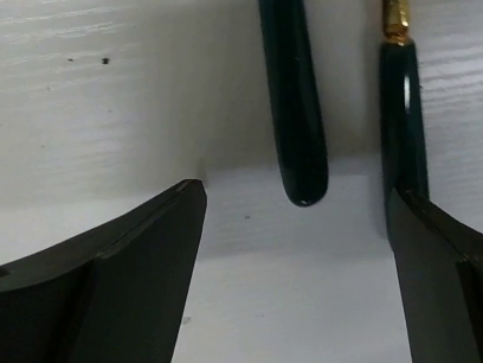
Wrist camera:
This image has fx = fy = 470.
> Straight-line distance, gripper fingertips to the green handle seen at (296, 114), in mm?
Roughly 28 millimetres.
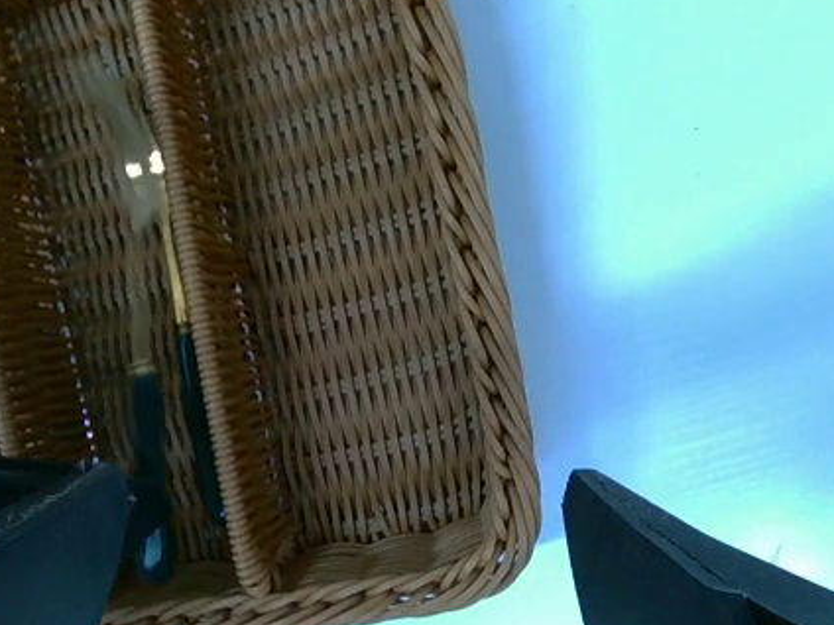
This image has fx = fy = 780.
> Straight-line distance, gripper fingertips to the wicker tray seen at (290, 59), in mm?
Roughly 220 millimetres.
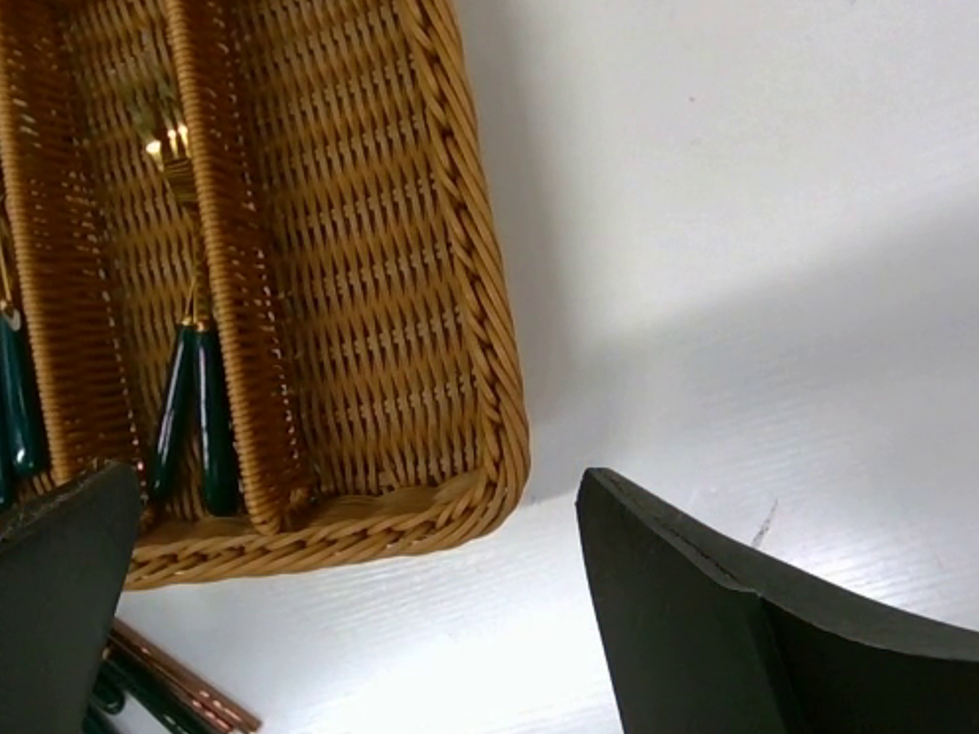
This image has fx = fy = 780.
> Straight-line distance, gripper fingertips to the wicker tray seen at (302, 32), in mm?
Roughly 257 millimetres.
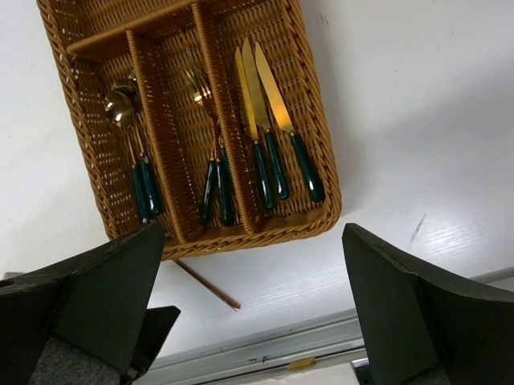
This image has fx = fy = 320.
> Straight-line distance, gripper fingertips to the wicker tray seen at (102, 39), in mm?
Roughly 335 millimetres.
